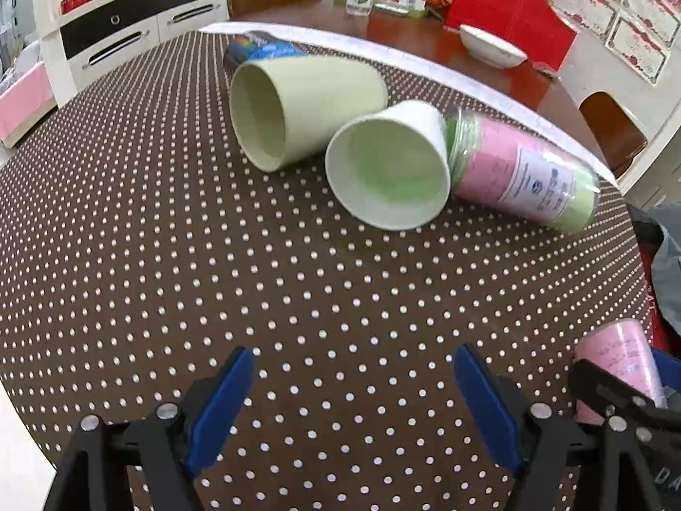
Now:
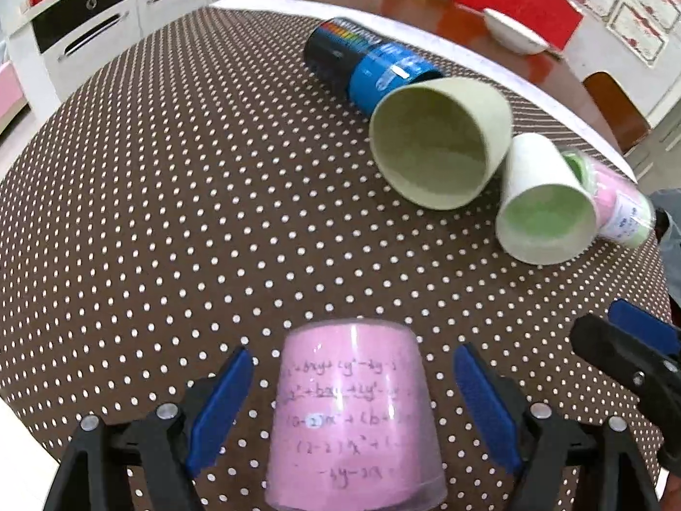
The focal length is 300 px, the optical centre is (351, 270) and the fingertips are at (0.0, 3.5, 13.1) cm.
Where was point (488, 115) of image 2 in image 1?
[320, 83]
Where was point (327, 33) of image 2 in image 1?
[235, 44]
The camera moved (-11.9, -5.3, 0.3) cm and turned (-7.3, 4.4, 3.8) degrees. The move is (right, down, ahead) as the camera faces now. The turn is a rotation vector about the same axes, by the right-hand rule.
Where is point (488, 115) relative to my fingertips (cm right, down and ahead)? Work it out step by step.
In image 1: (320, 83)
Lens distortion: too large to triangulate
Depth ~ 14.1 cm
Right of the camera ~ 7.8 cm
Down from the camera ~ -8.8 cm
From the fingertips = (right, down, depth) - fingertips = (7.8, -8.8, 14.1) - (0.0, 3.5, 13.1) = (7.8, -12.3, 1.0) cm
Would closing now pinch that exact spot? no
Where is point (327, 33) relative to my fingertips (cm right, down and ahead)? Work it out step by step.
In image 1: (235, 44)
Lens distortion: too large to triangulate
Depth ~ 18.5 cm
Right of the camera ~ -1.9 cm
Down from the camera ~ -19.0 cm
From the fingertips = (right, down, depth) - fingertips = (-1.9, -19.0, 18.5) - (0.0, 3.5, 13.1) = (-1.9, -22.5, 5.4) cm
Would closing now pinch that exact spot? no
